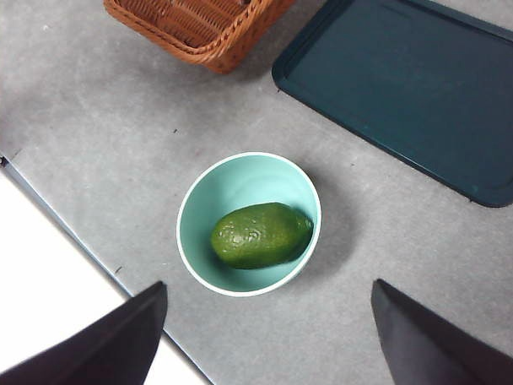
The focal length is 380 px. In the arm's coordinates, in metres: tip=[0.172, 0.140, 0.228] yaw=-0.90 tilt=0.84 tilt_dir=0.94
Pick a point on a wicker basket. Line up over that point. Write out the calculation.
Wicker basket: pixel (204, 29)
Spot straight below the gripper: (340, 343)
Error right in the image ≈ -0.134 m
Error up in the image ≈ 0.351 m
Image right, in the arm's axes = (cos(yaw), sin(yaw)) = (cos(-0.90), sin(-0.90)) = (0.622, -0.783)
Image up, in the arm's axes = (-sin(yaw), cos(yaw)) = (0.783, 0.622)
Move = error right * image right + error up * image up = -0.134 * (0.622, -0.783) + 0.351 * (0.783, 0.622) = (0.191, 0.323) m
New position = tip + move = (0.172, 0.140) + (0.191, 0.323) = (0.363, 0.463) m
Length of the move = sqrt(0.191^2 + 0.323^2) = 0.375 m
Lined up before the move (within 0.02 m)? 0.375 >= 0.02, so no
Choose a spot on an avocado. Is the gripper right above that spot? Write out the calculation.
Avocado: pixel (261, 235)
Spot straight below the gripper: (340, 343)
Error right in the image ≈ -0.050 m
Error up in the image ≈ 0.075 m
Image right, in the arm's axes = (cos(yaw), sin(yaw)) = (cos(-0.90), sin(-0.90)) = (0.622, -0.783)
Image up, in the arm's axes = (-sin(yaw), cos(yaw)) = (0.783, 0.622)
Move = error right * image right + error up * image up = -0.050 * (0.622, -0.783) + 0.075 * (0.783, 0.622) = (0.028, 0.086) m
New position = tip + move = (0.172, 0.140) + (0.028, 0.086) = (0.200, 0.226) m
Length of the move = sqrt(0.028^2 + 0.086^2) = 0.090 m
Lined up (within 0.02 m)? 0.090 >= 0.02, so no
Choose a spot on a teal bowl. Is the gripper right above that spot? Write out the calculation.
Teal bowl: pixel (196, 197)
Spot straight below the gripper: (340, 343)
Error right in the image ≈ -0.108 m
Error up in the image ≈ 0.114 m
Image right, in the arm's axes = (cos(yaw), sin(yaw)) = (cos(-0.90), sin(-0.90)) = (0.622, -0.783)
Image up, in the arm's axes = (-sin(yaw), cos(yaw)) = (0.783, 0.622)
Move = error right * image right + error up * image up = -0.108 * (0.622, -0.783) + 0.114 * (0.783, 0.622) = (0.022, 0.155) m
New position = tip + move = (0.172, 0.140) + (0.022, 0.155) = (0.194, 0.295) m
Length of the move = sqrt(0.022^2 + 0.155^2) = 0.157 m
Lined up (within 0.02 m)? 0.157 >= 0.02, so no
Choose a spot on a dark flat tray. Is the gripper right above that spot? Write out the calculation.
Dark flat tray: pixel (414, 84)
Spot straight below the gripper: (340, 343)
Error right in the image ≈ 0.087 m
Error up in the image ≈ 0.232 m
Image right, in the arm's axes = (cos(yaw), sin(yaw)) = (cos(-0.90), sin(-0.90)) = (0.622, -0.783)
Image up, in the arm's axes = (-sin(yaw), cos(yaw)) = (0.783, 0.622)
Move = error right * image right + error up * image up = 0.087 * (0.622, -0.783) + 0.232 * (0.783, 0.622) = (0.236, 0.076) m
New position = tip + move = (0.172, 0.140) + (0.236, 0.076) = (0.408, 0.216) m
Length of the move = sqrt(0.236^2 + 0.076^2) = 0.248 m
Lined up (within 0.02 m)? 0.248 >= 0.02, so no
